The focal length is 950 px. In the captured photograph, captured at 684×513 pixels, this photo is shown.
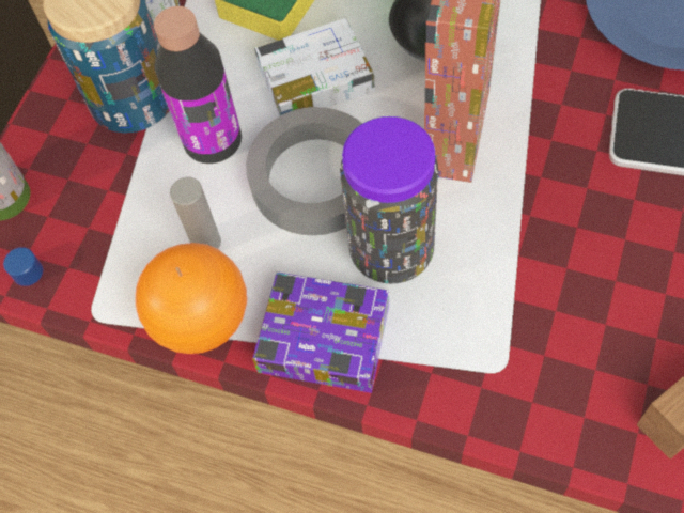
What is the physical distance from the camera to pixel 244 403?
4.787 ft

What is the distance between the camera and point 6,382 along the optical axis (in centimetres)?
150.0

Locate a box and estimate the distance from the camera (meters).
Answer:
(315, 67), 0.792 meters

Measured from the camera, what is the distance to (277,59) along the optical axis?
0.799 meters

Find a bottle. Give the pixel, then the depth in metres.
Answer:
(196, 88), 0.697 metres

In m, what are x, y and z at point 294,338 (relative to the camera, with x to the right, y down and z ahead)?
(-0.034, 0.058, 0.677)

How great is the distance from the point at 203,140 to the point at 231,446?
776 millimetres

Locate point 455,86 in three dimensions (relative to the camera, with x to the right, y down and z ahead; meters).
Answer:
(0.079, -0.118, 0.655)

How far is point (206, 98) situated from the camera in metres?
0.712

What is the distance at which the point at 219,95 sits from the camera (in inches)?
28.36

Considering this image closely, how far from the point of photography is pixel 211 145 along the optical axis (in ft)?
2.499

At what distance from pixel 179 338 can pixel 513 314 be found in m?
0.246

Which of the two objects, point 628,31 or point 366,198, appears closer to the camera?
point 366,198

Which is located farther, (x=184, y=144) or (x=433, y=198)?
(x=184, y=144)

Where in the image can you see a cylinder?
(195, 212)

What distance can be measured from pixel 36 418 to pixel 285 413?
388 mm

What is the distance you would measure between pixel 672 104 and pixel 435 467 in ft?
2.525

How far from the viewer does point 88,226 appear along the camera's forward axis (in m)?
0.765

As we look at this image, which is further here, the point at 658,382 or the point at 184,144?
the point at 184,144

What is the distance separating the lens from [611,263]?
0.720 meters
